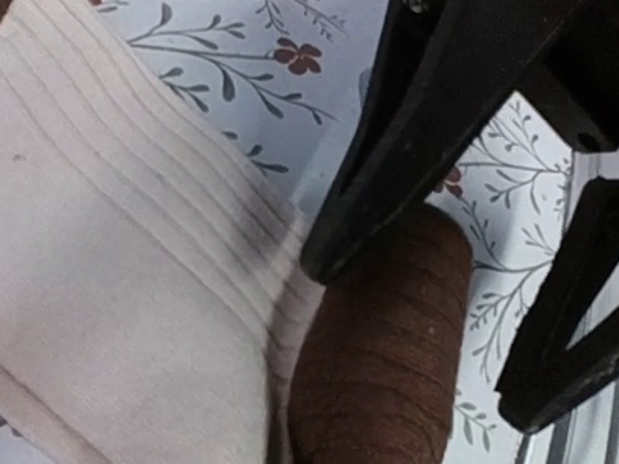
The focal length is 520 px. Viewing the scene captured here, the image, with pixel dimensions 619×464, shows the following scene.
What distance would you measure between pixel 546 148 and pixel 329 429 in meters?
0.183

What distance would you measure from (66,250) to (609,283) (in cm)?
20.0

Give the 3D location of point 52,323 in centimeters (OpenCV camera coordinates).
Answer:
(-5.0, 1.7, 9.1)

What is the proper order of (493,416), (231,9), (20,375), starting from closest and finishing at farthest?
(20,375) < (493,416) < (231,9)

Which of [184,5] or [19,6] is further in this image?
[184,5]

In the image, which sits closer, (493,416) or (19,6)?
(19,6)

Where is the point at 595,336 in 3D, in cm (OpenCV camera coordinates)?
(5.9, 2.2, 9.5)

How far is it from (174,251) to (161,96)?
0.145 ft

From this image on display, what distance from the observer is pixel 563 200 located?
202 millimetres

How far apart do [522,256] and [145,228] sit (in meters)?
0.127

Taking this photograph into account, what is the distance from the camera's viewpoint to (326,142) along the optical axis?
154 millimetres

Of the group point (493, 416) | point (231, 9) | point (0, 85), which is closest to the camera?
point (0, 85)

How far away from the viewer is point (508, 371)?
112 mm

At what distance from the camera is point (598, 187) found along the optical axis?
0.131 metres

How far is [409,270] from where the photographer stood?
4.05 inches

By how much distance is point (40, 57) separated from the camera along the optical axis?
11.4 cm

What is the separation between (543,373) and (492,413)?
39mm

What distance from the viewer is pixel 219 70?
14.8 cm

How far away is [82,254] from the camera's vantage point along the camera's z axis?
10.0 cm

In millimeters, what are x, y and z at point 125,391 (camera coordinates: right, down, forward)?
(-35, 30, 90)

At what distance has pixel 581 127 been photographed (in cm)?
12.1
